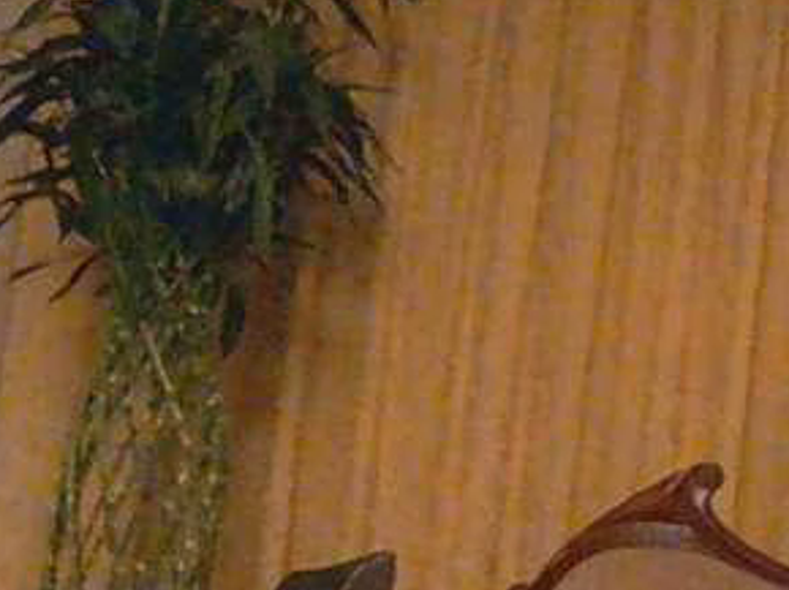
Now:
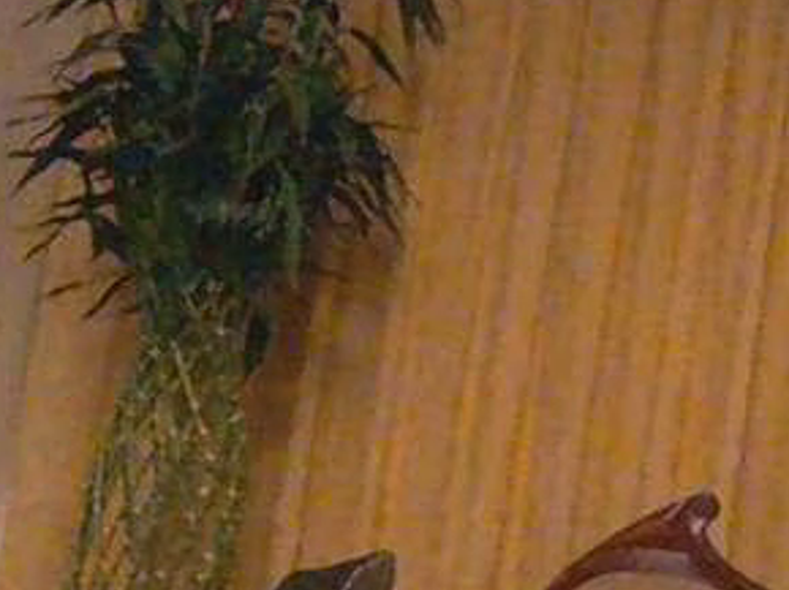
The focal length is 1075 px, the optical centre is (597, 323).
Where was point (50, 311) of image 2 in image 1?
[15, 294]
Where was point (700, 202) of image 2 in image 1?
[694, 159]
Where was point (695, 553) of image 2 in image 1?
[698, 525]
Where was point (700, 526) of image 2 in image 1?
[703, 497]
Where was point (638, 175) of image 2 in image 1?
[628, 133]
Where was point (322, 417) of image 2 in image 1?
[309, 396]
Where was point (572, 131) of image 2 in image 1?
[558, 90]
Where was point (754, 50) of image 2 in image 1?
out of view
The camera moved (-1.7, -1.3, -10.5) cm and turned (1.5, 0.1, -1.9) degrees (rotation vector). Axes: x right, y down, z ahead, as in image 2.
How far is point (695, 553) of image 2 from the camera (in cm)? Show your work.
Same point in image 1: (698, 525)
Lens distortion: small
Without the rotation = (698, 525) rotated by (-1.5, -0.1, 1.9) degrees = (689, 557)
Shift in x = 689 - 695 = -6 px, too small to triangulate
Estimated depth ≈ 205.6 cm
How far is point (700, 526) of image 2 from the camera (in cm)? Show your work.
Same point in image 1: (703, 497)
Lens distortion: small
Without the rotation = (703, 497) rotated by (-1.5, -0.1, 1.9) degrees = (695, 529)
Shift in x = 695 - 700 = -5 px, too small to triangulate
Estimated depth ≈ 207.1 cm
